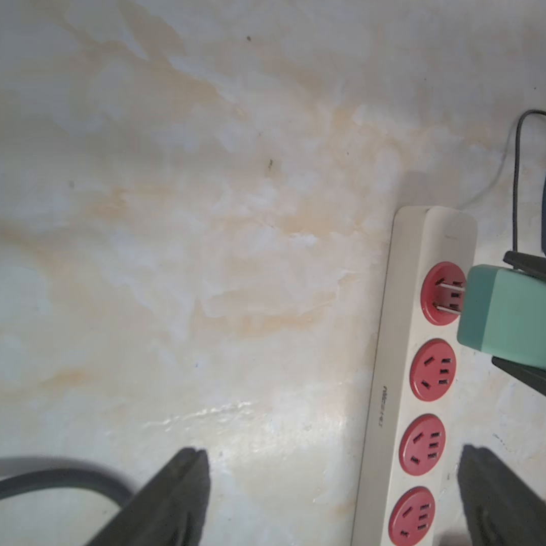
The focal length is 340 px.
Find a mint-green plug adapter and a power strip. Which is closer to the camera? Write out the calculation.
Mint-green plug adapter: pixel (513, 315), depth: about 16.1 cm
Power strip: pixel (432, 241), depth: about 20.0 cm
Compare the depths: 16.1 < 20.0
Answer: mint-green plug adapter
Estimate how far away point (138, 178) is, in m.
0.15
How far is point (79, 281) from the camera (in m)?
0.14
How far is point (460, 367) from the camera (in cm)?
26.1
